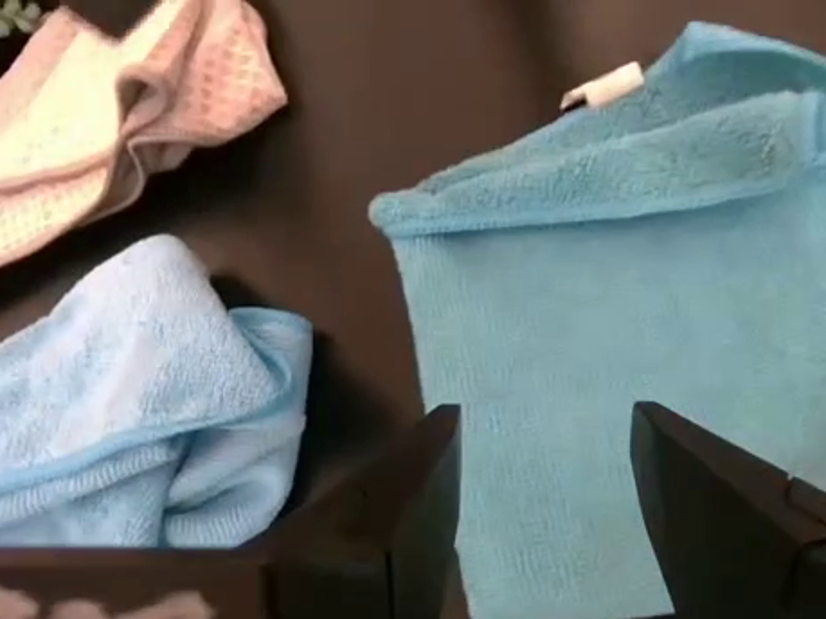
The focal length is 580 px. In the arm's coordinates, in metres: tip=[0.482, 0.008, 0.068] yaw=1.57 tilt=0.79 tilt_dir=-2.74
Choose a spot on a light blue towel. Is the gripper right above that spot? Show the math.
Light blue towel: pixel (108, 430)
Going straight down, the gripper lands at: (607, 466)
Gap right in the picture ≈ -0.140 m
Gap up in the picture ≈ 0.010 m
Picture right, in the arm's axes = (cos(yaw), sin(yaw)) = (cos(1.57), sin(1.57)) = (0.001, 1.000)
Picture up, in the arm's axes = (-sin(yaw), cos(yaw)) = (-1.000, 0.001)
Move = gap right × picture right + gap up × picture up = -0.140 × (0.001, 1.000) + 0.010 × (-1.000, 0.001) = (-0.010, -0.140) m
Target = tip + move = (0.482, 0.008) + (-0.010, -0.140) = (0.472, -0.132) m
Distance to move = √((-0.010)² + (-0.140)²) = 0.140 m
Lined up (within 0.02 m)? 0.140 ≥ 0.02, so no
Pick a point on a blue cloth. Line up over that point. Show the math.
Blue cloth: pixel (751, 252)
Going straight down, the gripper lands at: (607, 466)
Gap right in the picture ≈ 0.045 m
Gap up in the picture ≈ 0.057 m
Picture right, in the arm's axes = (cos(yaw), sin(yaw)) = (cos(1.57), sin(1.57)) = (0.001, 1.000)
Picture up, in the arm's axes = (-sin(yaw), cos(yaw)) = (-1.000, 0.001)
Move = gap right × picture right + gap up × picture up = 0.045 × (0.001, 1.000) + 0.057 × (-1.000, 0.001) = (-0.057, 0.045) m
Target = tip + move = (0.482, 0.008) + (-0.057, 0.045) = (0.425, 0.053) m
Distance to move = √((-0.057)² + 0.045²) = 0.073 m
Lined up before moving (within 0.02 m)? 0.073 ≥ 0.02, so no
